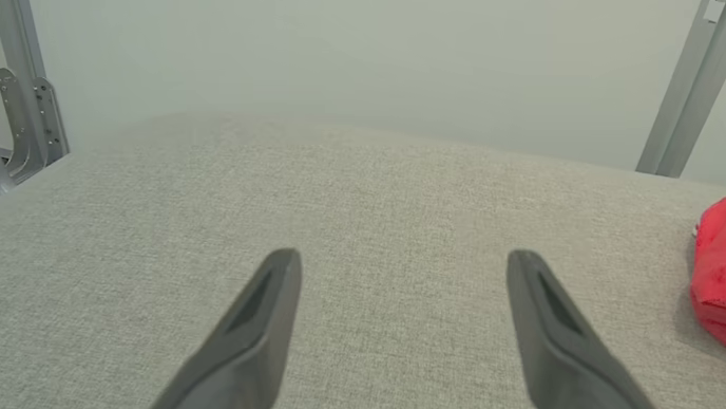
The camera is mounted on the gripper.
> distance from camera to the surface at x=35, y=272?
~26.6 cm
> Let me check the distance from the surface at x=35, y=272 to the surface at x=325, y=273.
~14.9 cm
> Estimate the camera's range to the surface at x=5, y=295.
~25.1 cm
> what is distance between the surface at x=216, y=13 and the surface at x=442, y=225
~52.4 cm
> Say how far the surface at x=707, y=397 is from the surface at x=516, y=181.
~20.7 cm
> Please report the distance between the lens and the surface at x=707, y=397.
~22.4 cm
